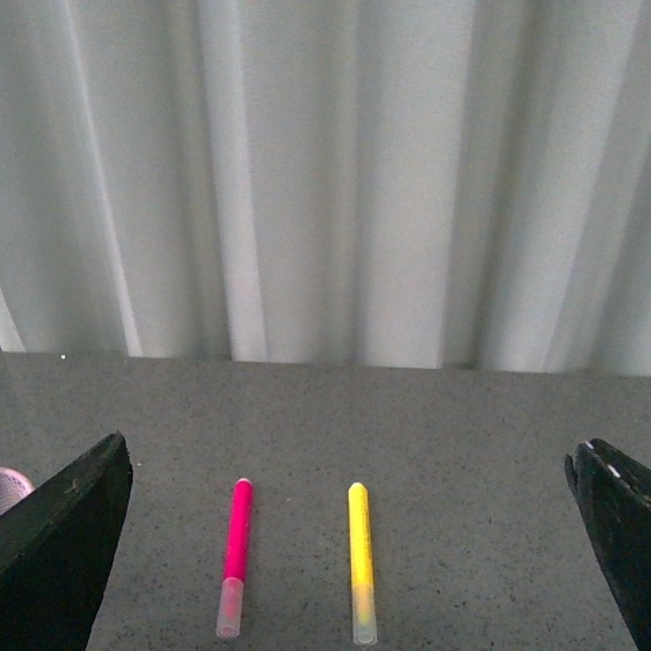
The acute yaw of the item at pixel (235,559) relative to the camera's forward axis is 2°.
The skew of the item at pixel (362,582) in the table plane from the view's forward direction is 0°.
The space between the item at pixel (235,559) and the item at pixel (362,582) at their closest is 0.076 m.
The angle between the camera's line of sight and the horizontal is 28°.
